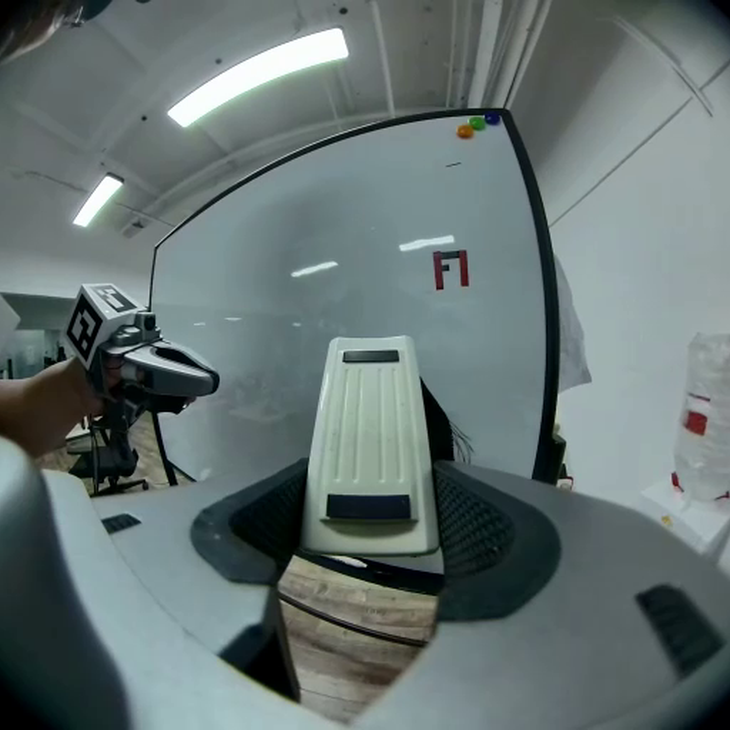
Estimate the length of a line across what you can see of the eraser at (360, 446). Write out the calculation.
Real span ≈ 5.3 cm
Opposite edges: (311, 446), (429, 446)
Span in the image = 429 - 311 = 118 px
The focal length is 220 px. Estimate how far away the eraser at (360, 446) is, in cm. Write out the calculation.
Depth = focal length * real span / span in the image = 220 * 5.3 / 118 = 9.9 cm
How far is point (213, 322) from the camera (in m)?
0.465
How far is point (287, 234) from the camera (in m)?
0.375
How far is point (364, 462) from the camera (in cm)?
8.5
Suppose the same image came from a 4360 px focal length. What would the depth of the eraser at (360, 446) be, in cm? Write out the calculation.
Depth = focal length * real span / span in the image = 4360 * 5.3 / 118 = 195.8 cm
